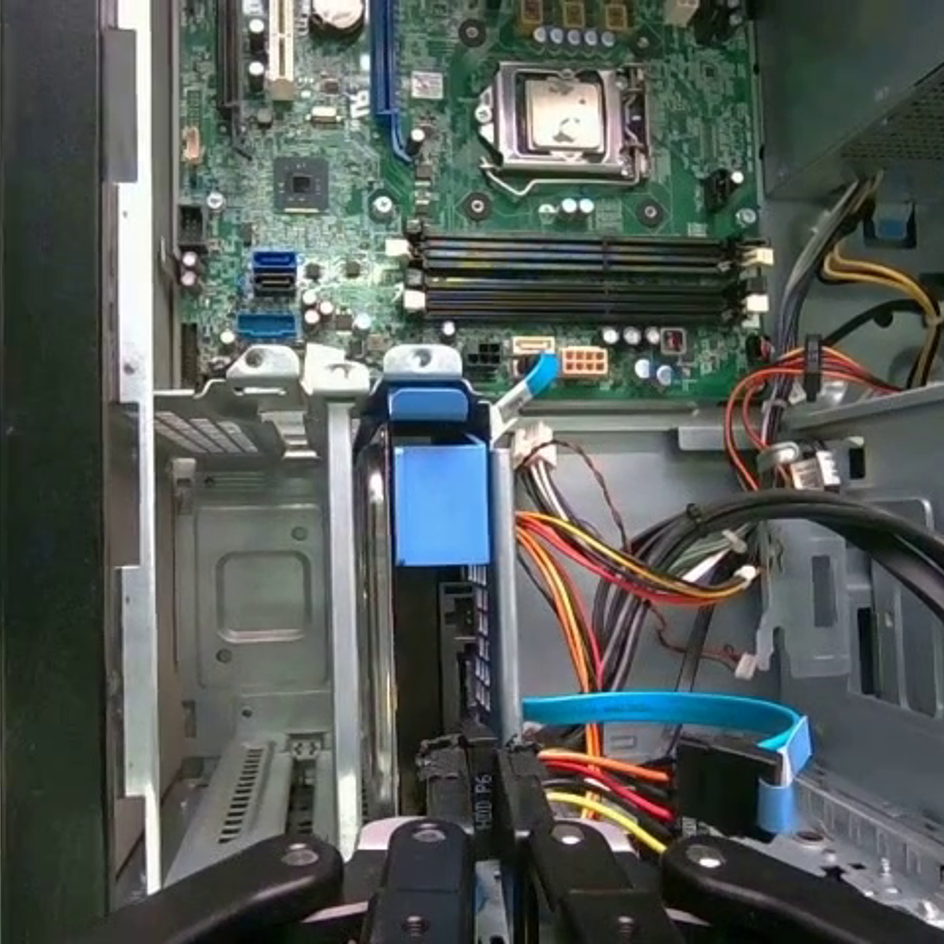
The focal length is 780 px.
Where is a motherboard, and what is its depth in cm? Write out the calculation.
Position in the image: (506, 181)
Edges: (179, 199), (756, 199)
Size in pixels = 756 - 179 = 577 px
Real size ≈ 24.8 cm
Depth = focal length × real size / size in pixels = 780 × 24.8 / 577 = 33.5 cm
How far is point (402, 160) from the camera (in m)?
0.320
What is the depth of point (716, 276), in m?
0.333
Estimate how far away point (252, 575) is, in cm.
32.1
